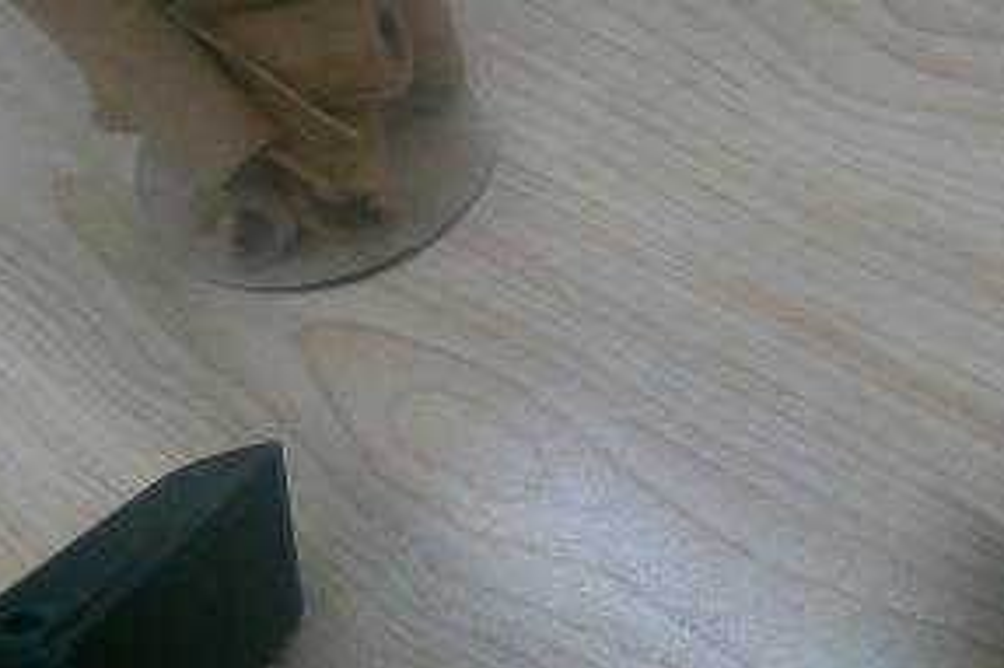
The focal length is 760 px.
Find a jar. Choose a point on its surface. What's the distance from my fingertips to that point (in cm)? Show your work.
Where the fingertips would meet: at (653, 463), depth ≈ 11.2 cm
Jar: at (271, 120), depth ≈ 9.8 cm
Ahead = object depth - fingertip depth = 9.8 - 11.2 = -1.4 cm
Right of the fingertips ≈ -5.0 cm
Down from the fingertips ≈ -4.5 cm
Distance = √(ahead² + right² + down²) = √((-1.4)² + (-5.0)² + (-4.5)²) = 6.9 cm
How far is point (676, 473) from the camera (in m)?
0.104
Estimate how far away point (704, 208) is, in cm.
12.6
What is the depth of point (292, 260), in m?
0.114
